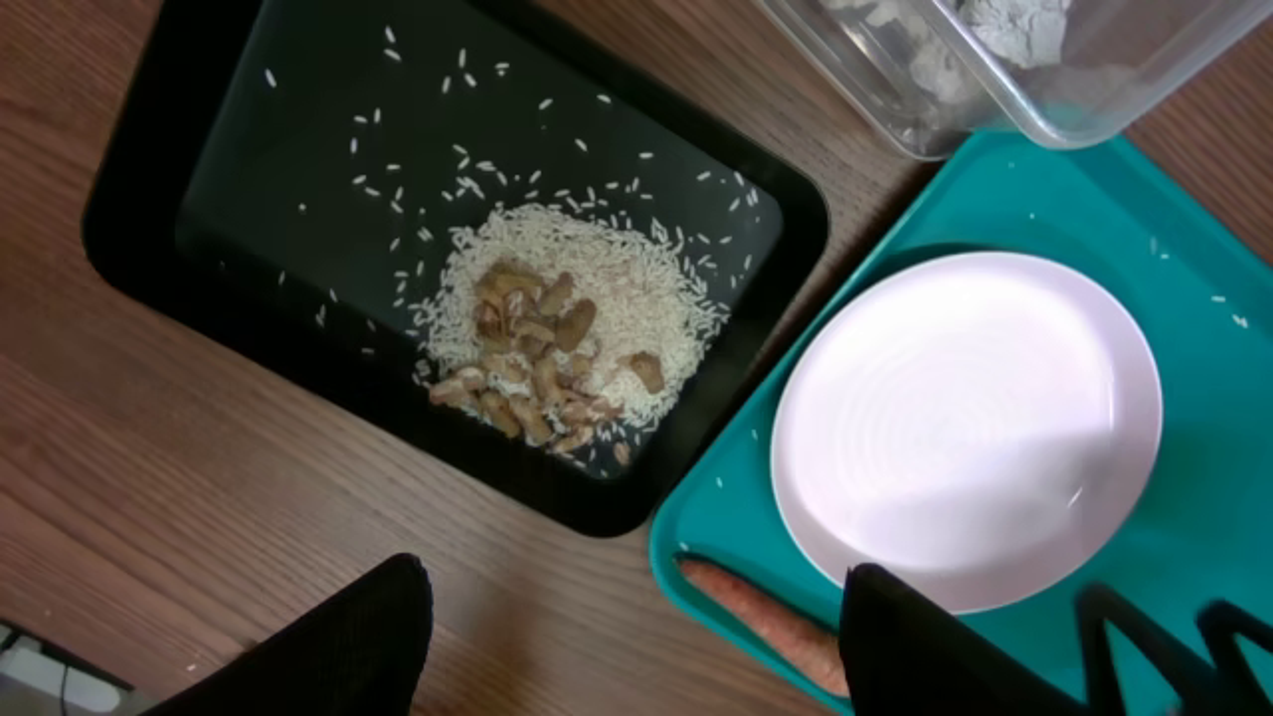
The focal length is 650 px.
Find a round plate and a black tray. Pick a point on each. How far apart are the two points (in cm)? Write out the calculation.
Round plate: pixel (969, 424), depth: about 32.2 cm
Black tray: pixel (227, 152), depth: about 29.3 cm
Gap in the image plane: about 37.6 cm
Depth gap = 32.2 - 29.3 = 2.9 cm
Total distance = sqrt(gap in the image plane^2 + depth gap^2) = sqrt(37.6^2 + 2.9^2) = 37.7 cm
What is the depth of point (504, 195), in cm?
29.8
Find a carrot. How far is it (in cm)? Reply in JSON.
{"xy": [802, 643], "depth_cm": 33.7}
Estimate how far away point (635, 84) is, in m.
0.287
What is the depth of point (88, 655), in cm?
36.6
